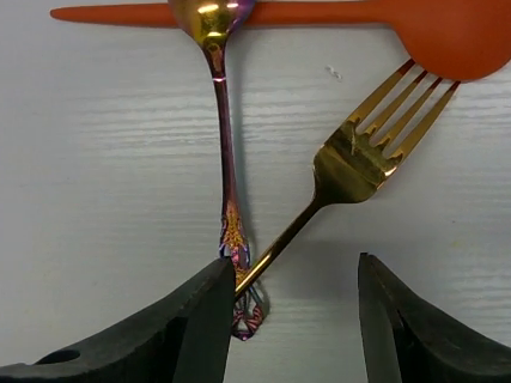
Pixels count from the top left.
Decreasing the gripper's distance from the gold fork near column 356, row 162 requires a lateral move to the right.
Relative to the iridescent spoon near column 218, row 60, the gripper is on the right.
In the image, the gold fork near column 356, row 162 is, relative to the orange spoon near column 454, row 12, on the left.
